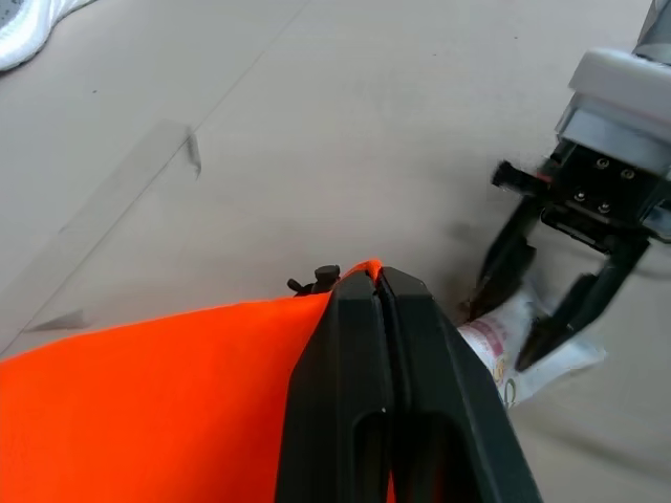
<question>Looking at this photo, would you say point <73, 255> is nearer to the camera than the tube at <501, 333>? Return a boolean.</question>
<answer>False</answer>
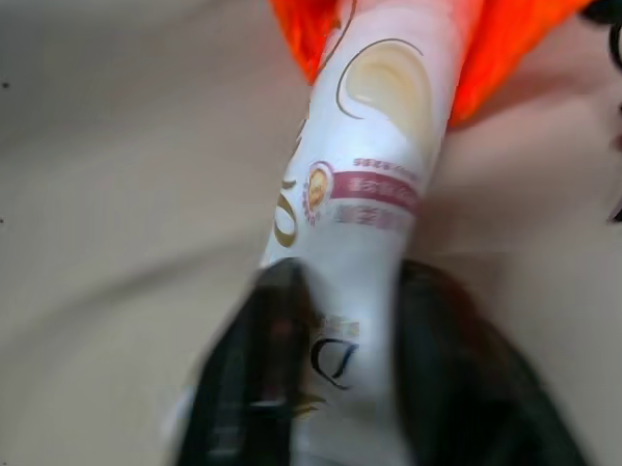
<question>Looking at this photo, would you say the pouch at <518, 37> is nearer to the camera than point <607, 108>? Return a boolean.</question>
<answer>True</answer>
